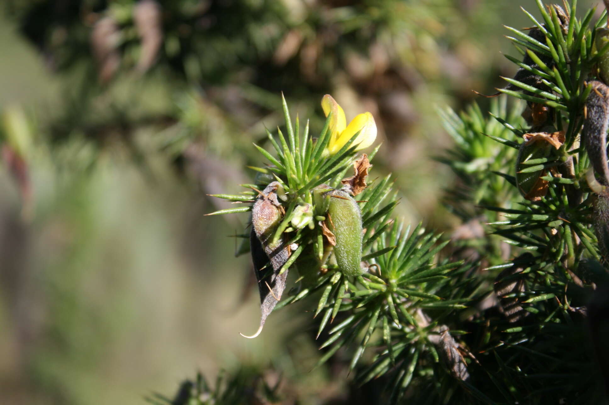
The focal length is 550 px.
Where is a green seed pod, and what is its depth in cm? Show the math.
Position in the image: (346, 231)
Opposite edges: (339, 190), (352, 275)
Apparent size = √((352 - 339)² + (275 - 190)²) = 86 px
True size ≈ 1.0 cm
Depth = focal length · true size / apparent size = 550 · 1.0 / 86 = 6.4 cm
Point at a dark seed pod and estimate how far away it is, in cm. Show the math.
Position in the image: (268, 251)
Opposite edges: (259, 334), (269, 184)
Apparent size = √((269 - 259)² + (334 - 184)²) = 150 px
True size ≈ 1.8 cm
Depth = focal length · true size / apparent size = 550 · 1.8 / 150 = 6.6 cm
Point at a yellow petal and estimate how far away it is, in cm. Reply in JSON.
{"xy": [335, 116], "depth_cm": 7.4}
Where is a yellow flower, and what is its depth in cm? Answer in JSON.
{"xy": [346, 130], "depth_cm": 7.3}
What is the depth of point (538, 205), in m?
0.076
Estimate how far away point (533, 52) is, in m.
0.072
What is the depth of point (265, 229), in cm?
6.6
